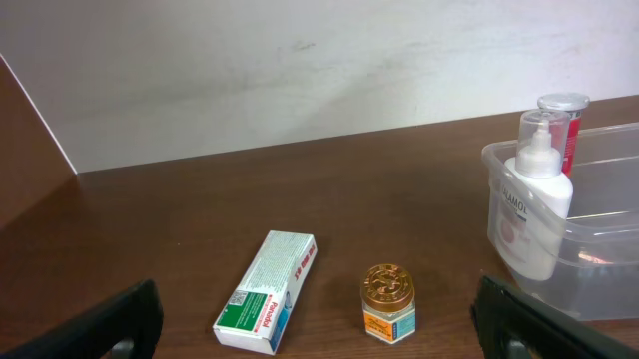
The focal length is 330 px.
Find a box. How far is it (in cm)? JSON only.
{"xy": [250, 325], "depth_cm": 25.1}
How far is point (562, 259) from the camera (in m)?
0.219
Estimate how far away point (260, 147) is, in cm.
63.8
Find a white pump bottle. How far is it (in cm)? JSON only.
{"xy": [529, 243], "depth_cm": 25.1}
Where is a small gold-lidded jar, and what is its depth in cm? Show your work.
Pixel: (386, 283)
Endpoints: (362, 305), (413, 302)
Size in pixels = √((413 - 362)² + (305 - 302)²) = 51 px
Physical size ≈ 3.7 cm
Distance = focal length × physical size / size in pixels = 330 × 3.7 / 51 = 23.9 cm
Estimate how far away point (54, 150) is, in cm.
63.8
